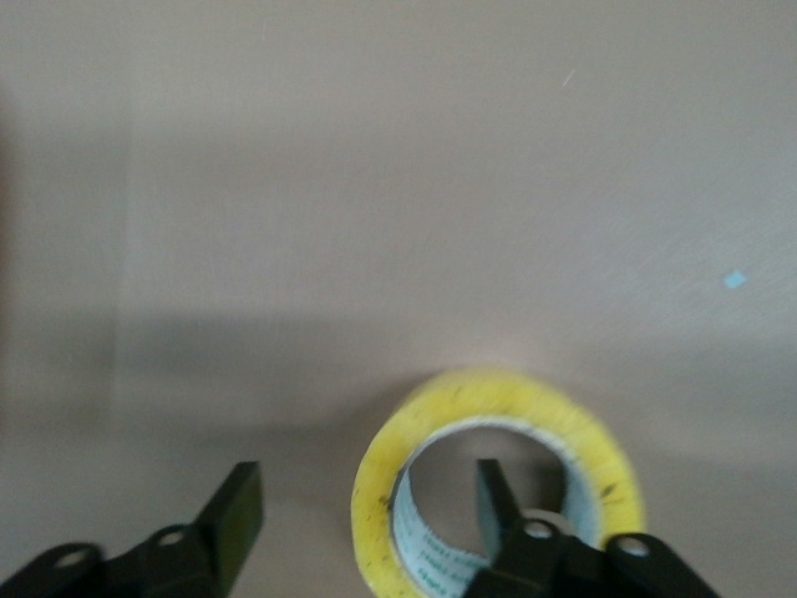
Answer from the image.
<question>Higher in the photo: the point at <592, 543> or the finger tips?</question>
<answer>The finger tips.</answer>
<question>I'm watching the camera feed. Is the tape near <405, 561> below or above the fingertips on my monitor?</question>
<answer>Below.</answer>
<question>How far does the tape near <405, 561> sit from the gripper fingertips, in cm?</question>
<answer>3.5 cm.</answer>
